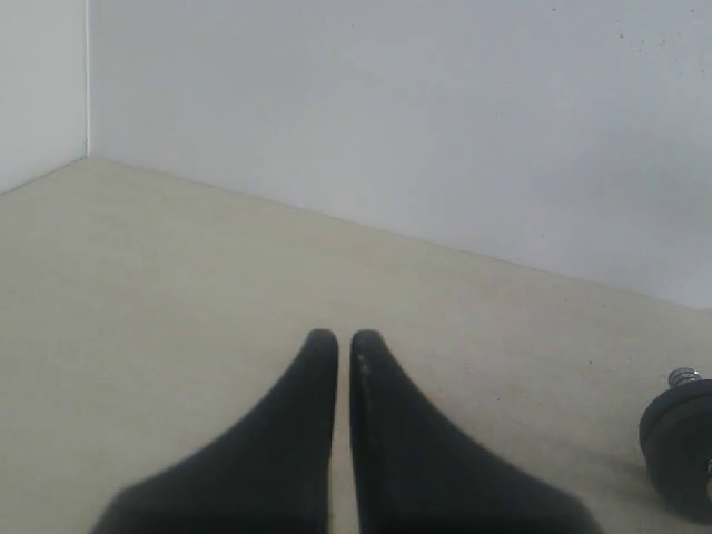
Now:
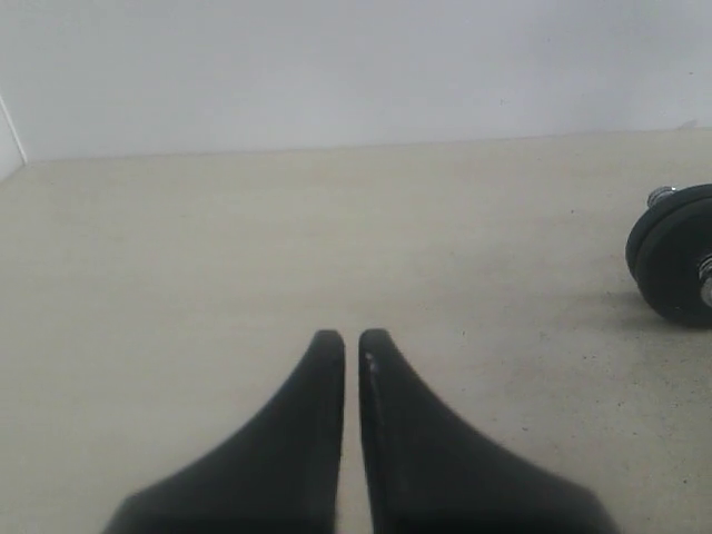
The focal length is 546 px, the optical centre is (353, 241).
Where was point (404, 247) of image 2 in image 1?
[423, 347]
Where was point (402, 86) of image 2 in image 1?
[457, 194]
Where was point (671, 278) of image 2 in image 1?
[682, 463]
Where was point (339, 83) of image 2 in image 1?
[400, 174]
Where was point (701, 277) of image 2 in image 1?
[708, 471]
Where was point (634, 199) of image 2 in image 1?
[655, 372]
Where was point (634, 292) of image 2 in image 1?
[640, 464]
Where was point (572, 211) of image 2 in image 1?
[591, 363]
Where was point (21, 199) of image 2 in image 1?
[75, 190]
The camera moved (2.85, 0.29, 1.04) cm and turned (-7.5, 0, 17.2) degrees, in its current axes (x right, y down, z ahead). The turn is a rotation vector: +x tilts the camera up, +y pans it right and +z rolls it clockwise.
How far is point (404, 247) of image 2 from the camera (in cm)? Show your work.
Same point in image 1: (423, 347)
Lens distortion: small
Without the rotation = (423, 347) rotated by (7.5, 0, -17.2) degrees = (439, 250)
Shift in x = 439 − 404 = 35 px
Pixels from centre = 439 − 353 = 86 px
Depth = (focal length × move right − pixels from centre × move ahead) / shift = (546 × 2.85 − 86 × 1.04) / 35 = (1556.1 − 89.44) / 35 = 1466.66 / 35 = 41.9 cm
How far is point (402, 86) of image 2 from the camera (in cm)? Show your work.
Same point in image 1: (457, 194)
Lens distortion: small
Without the rotation = (457, 194) rotated by (7.5, 0, -17.2) degrees = (430, 92)
Shift in x = 430 − 402 = 28 px
Pixels from centre = 430 − 353 = 77 px
Depth = (focal length × move right − pixels from centre × move ahead) / shift = (546 × 2.85 − 77 × 1.04) / 28 = (1556.1 − 80.08) / 28 = 1476.02 / 28 = 52.7 cm
